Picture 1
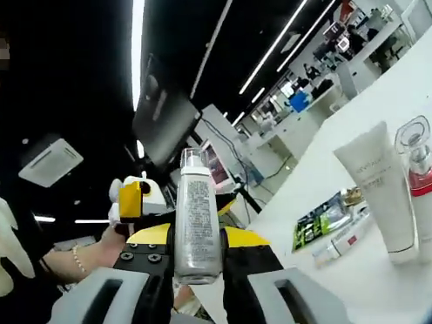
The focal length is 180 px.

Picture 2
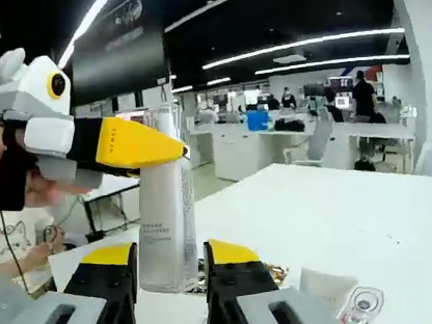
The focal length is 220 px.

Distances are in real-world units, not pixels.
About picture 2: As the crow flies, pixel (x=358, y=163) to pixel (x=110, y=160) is 357.4 cm.
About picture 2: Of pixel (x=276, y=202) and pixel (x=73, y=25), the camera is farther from pixel (x=73, y=25).
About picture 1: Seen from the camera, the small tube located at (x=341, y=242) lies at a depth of 22.5 cm.
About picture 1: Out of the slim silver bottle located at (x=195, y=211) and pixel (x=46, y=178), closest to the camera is the slim silver bottle located at (x=195, y=211).
